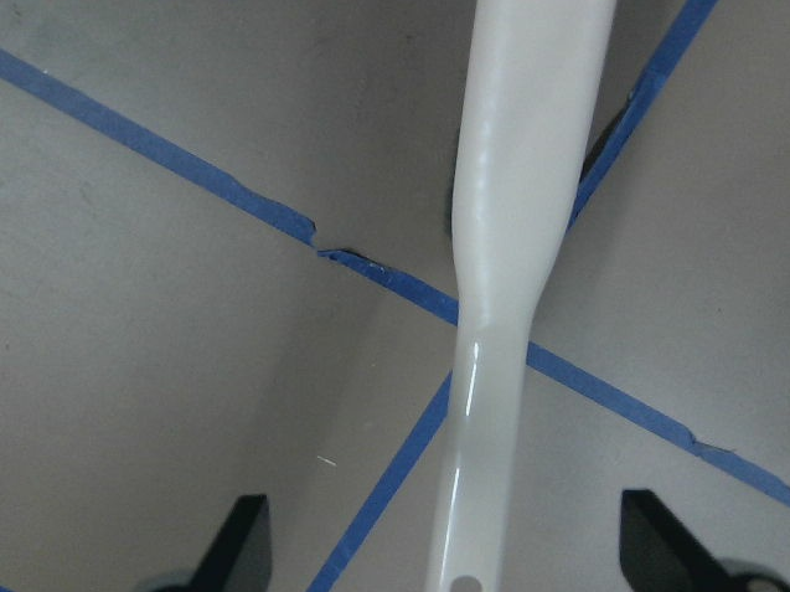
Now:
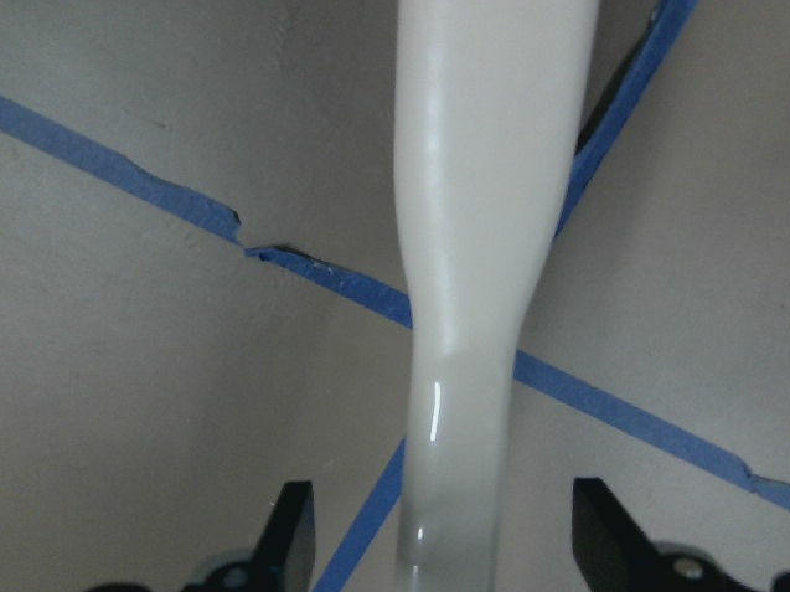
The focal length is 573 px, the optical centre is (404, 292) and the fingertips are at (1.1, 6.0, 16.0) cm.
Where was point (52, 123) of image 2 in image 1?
[177, 148]
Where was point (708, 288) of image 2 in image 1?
[665, 294]
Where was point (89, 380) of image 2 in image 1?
[182, 350]
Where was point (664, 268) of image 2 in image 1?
[633, 278]
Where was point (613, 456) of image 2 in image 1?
[591, 423]
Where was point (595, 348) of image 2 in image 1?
[581, 337]
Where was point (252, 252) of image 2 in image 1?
[322, 253]
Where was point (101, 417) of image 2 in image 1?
[187, 380]
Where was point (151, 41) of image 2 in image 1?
[261, 91]
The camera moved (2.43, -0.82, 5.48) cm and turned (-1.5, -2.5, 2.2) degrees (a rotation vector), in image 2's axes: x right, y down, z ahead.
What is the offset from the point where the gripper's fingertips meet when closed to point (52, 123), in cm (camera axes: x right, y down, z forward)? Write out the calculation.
Same point in image 1: (177, 148)
Lens distortion: small
With the camera's turn undone = (177, 148) rotated by (1.5, 2.5, -2.2) degrees = (198, 143)
Parallax in x = 198 - 52 = 146 px
Pixels from centre = 198 - 404 = -206 px
Depth = (focal length * move right - pixels from centre * move ahead) / parallax = (573 * 2.43 - (-206) * 5.48) / 146 = (1392.39 - (-1128.88)) / 146 = 2521.27 / 146 = 17.3 cm
Right of the camera = (x - centre x) * depth / focal length = (52 - 404) * 17.3 / 573 = -10.6 cm
Down from the camera = (y - centre y) * depth / focal length = (123 - 292) * 17.3 / 573 = -5.1 cm
Offset = (right, down, depth) - fingertips = (-10.6, -5.1, 17.3) - (1.1, 6.0, 16.0) = (-11.7, -11.1, 1.3) cm
Between the fingers? no
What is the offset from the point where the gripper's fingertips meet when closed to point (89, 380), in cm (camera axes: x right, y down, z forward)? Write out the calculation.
Same point in image 1: (182, 350)
Lens distortion: small
With the camera's turn undone = (182, 350) rotated by (1.5, 2.5, -2.2) degrees = (213, 342)
Parallax in x = 213 - 89 = 124 px
Pixels from centre = 213 - 404 = -191 px
Depth = (focal length * move right - pixels from centre * move ahead) / parallax = (573 * 2.43 - (-191) * 5.48) / 124 = (1392.39 - (-1046.68)) / 124 = 2439.07 / 124 = 19.7 cm
Right of the camera = (x - centre x) * depth / focal length = (89 - 404) * 19.7 / 573 = -10.8 cm
Down from the camera = (y - centre y) * depth / focal length = (380 - 292) * 19.7 / 573 = 3.0 cm
Offset = (right, down, depth) - fingertips = (-10.8, 3.0, 19.7) - (1.1, 6.0, 16.0) = (-11.9, -3.0, 3.7) cm
Between the fingers? no
